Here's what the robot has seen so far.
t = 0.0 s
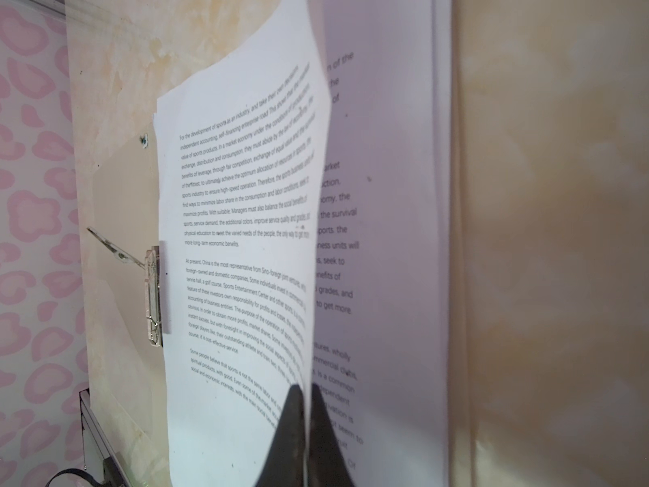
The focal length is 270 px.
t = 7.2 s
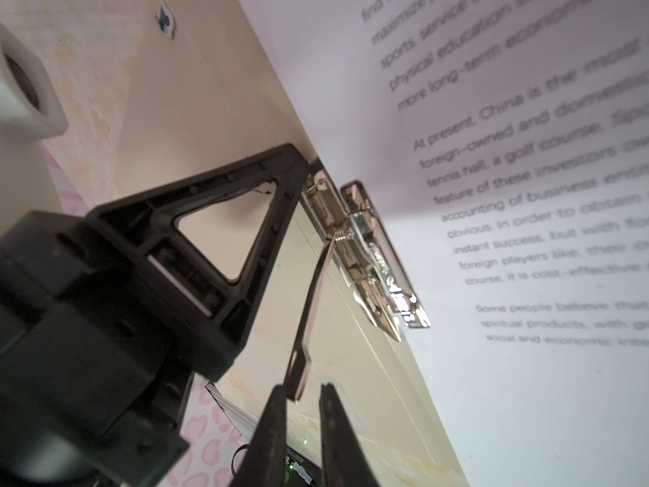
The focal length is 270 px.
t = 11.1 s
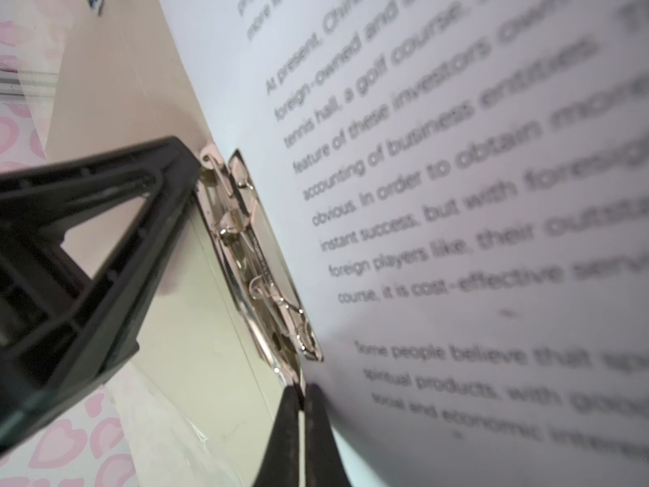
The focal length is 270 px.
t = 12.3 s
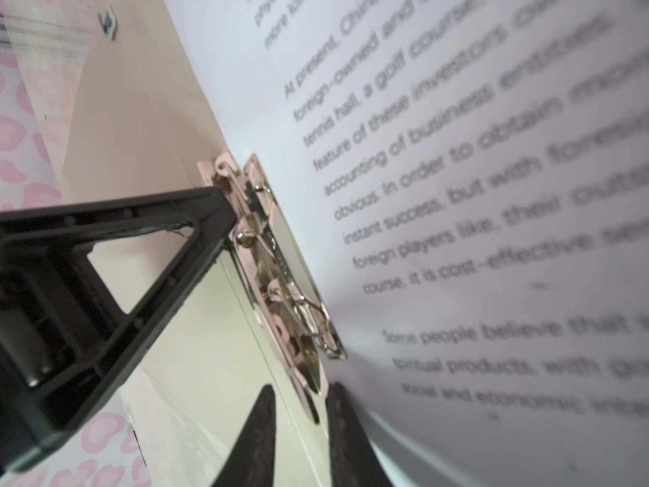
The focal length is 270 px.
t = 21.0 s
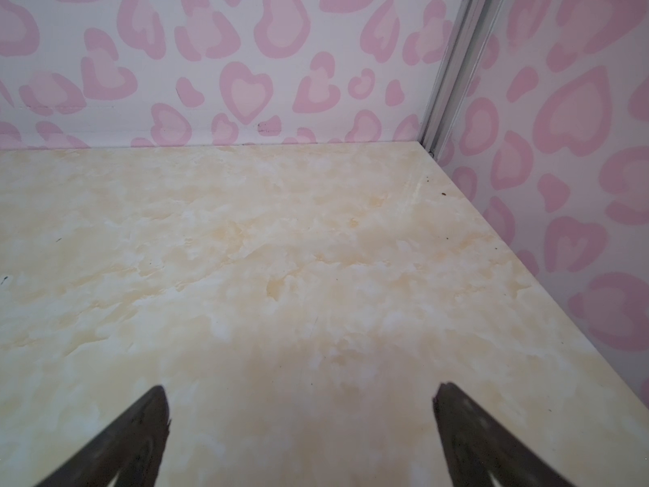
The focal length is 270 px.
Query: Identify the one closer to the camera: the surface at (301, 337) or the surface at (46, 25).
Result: surface at (301, 337)
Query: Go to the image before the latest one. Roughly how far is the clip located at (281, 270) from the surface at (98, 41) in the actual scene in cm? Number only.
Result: 16.9
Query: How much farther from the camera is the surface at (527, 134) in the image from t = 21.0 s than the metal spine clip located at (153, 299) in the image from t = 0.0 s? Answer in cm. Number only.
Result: 9.3
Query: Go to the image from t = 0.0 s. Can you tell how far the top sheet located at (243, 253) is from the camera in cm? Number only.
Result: 16.1
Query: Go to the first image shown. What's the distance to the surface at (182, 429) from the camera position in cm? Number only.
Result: 22.6
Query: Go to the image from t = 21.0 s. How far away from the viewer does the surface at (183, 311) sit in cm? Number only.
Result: 20.2
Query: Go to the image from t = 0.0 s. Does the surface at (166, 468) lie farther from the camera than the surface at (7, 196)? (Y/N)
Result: N
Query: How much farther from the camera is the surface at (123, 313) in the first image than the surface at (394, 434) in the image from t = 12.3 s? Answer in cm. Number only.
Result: 24.3
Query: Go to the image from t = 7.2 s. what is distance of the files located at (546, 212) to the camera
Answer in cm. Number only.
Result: 8.7
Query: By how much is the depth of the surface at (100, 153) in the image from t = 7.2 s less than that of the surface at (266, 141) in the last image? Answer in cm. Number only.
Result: 14.7
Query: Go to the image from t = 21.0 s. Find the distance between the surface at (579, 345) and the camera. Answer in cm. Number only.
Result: 22.5
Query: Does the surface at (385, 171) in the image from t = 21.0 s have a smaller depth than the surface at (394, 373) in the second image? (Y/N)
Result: N
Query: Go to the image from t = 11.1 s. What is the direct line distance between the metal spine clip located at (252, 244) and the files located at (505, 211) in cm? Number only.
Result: 7.4
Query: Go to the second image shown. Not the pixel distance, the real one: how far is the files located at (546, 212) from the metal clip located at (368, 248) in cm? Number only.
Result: 6.4
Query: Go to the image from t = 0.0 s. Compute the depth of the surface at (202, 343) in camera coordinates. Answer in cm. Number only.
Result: 19.8
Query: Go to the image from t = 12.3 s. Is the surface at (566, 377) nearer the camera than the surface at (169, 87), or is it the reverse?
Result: surface at (566, 377)
